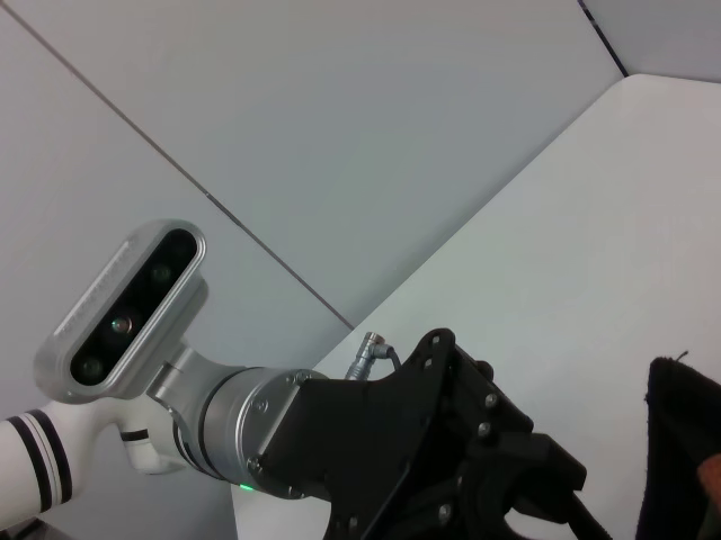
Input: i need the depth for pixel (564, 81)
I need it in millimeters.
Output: 739 millimeters
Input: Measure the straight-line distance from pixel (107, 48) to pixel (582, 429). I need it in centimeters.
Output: 49.7 centimeters
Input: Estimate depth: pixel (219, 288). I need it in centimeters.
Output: 71.3 centimeters
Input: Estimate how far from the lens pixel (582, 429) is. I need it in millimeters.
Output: 467 millimeters
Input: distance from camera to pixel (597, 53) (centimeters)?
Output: 73.6 centimeters
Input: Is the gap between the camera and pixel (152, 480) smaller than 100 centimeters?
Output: Yes
